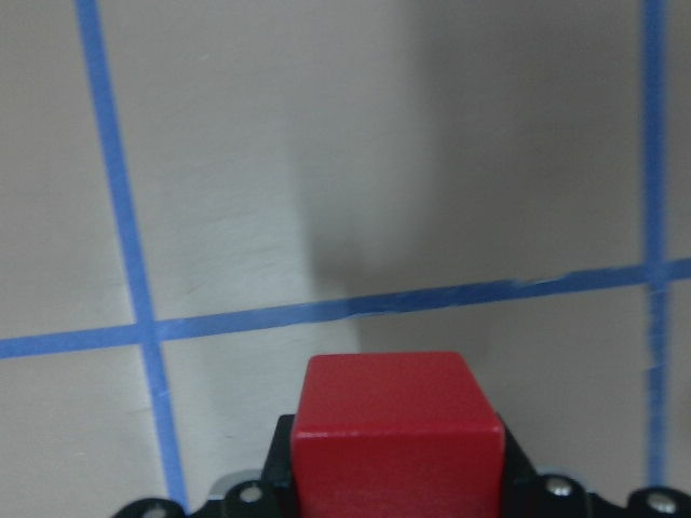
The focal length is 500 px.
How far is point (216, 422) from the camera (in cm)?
24.2
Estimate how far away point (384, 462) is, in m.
0.13
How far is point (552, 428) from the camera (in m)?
0.24
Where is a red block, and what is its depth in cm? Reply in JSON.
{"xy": [400, 432], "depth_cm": 12.6}
